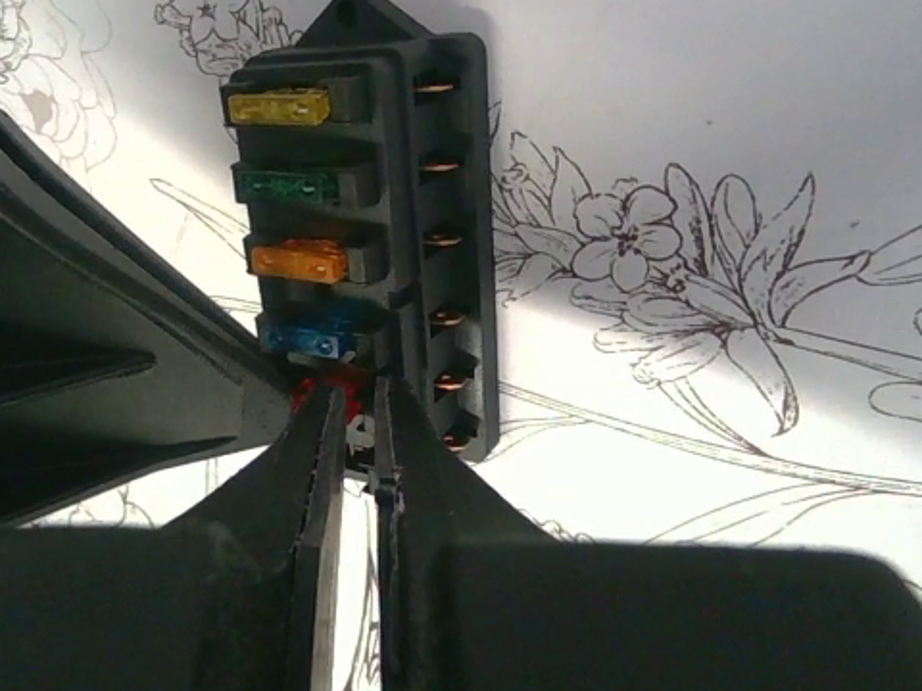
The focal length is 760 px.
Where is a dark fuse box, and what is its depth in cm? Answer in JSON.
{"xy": [358, 123], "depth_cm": 13.4}
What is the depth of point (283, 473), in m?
0.09
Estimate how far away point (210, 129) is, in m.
0.19
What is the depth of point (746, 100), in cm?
13.0
